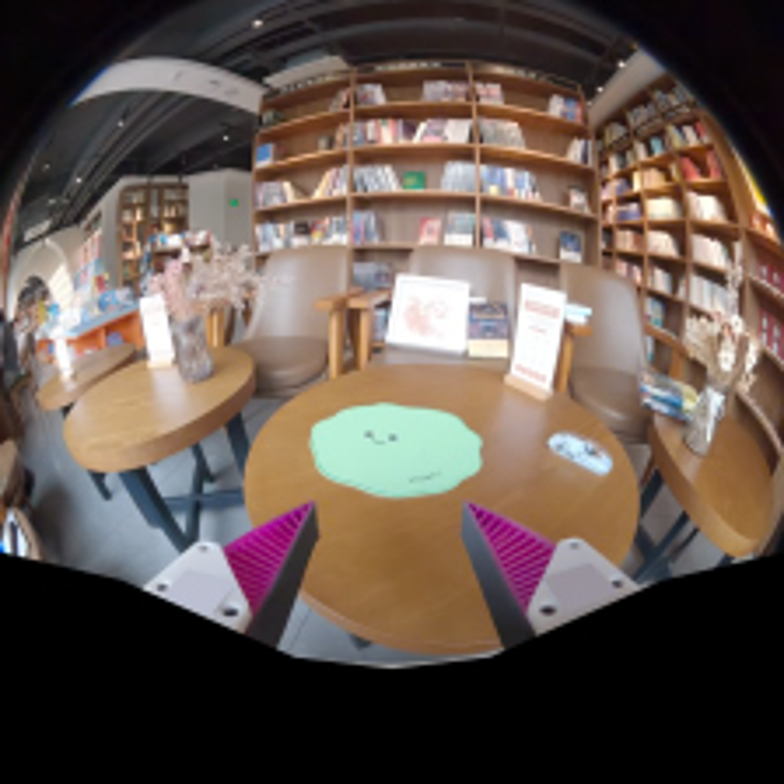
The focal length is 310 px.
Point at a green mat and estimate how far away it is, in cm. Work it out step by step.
Pixel: (393, 446)
Edge pixels: (313, 449), (481, 449)
Size in pixels = 481 - 313 = 168 px
True size ≈ 24.2 cm
Distance from the camera = focal length * true size / size in pixels = 310 * 24.2 / 168 = 44.7 cm
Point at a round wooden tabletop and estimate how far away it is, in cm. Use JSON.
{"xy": [404, 526], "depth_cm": 30.4}
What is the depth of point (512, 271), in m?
1.111
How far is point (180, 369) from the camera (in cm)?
59.5
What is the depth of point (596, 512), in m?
0.298
